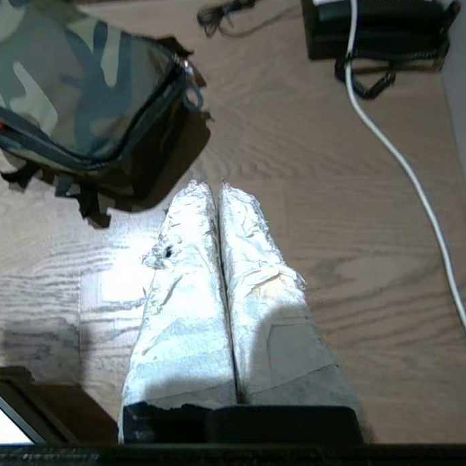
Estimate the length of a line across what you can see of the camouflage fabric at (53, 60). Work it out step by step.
Real span ≈ 18.2 cm
Endpoints: (20, 132), (77, 9)
Apparent span = √((77 - 20)² + (132 - 9)²) = 136 px
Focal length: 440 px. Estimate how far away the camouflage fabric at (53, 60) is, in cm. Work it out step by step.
Distance from the camera = focal length · real span / apparent span = 440 · 18.2 / 136 = 58.9 cm
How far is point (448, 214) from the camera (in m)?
0.656
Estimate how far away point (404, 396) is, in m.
0.603
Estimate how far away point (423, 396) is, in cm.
60.2
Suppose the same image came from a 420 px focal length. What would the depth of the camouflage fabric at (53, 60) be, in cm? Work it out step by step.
Distance from the camera = focal length · real span / apparent span = 420 · 18.2 / 136 = 56.2 cm
